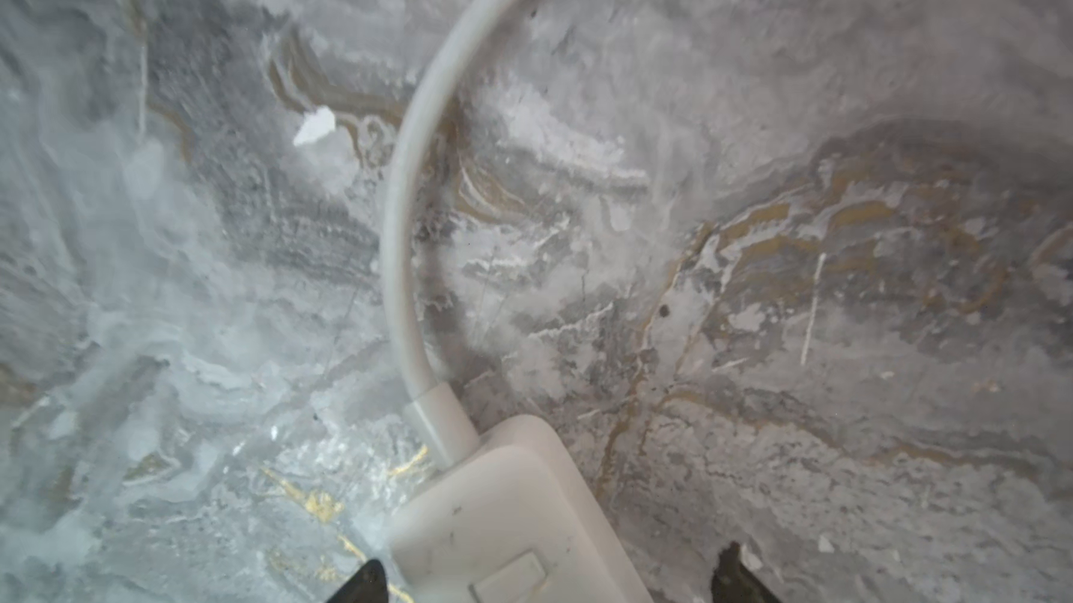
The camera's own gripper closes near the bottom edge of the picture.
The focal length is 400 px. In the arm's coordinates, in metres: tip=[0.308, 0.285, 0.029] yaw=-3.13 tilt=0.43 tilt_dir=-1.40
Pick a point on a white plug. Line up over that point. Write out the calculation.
White plug: at (530, 592)
Spot straight below the gripper: (556, 583)
Offset right in the picture ≈ -0.005 m
Offset up in the picture ≈ 0.003 m
Picture right, in the arm's axes = (cos(yaw), sin(yaw)) = (cos(-3.13), sin(-3.13)) = (-1.000, -0.012)
Picture up, in the arm's axes = (-sin(yaw), cos(yaw)) = (0.012, -1.000)
Move = offset right * picture right + offset up * picture up = -0.005 * (-1.000, -0.012) + 0.003 * (0.012, -1.000) = (0.005, -0.003) m
New position = tip + move = (0.308, 0.285) + (0.005, -0.003) = (0.313, 0.282) m
Distance to move = sqrt(0.005^2 + (-0.003)^2) = 0.006 m
Lined up to begin with (within 0.02 m)? 0.006 < 0.02, so yes
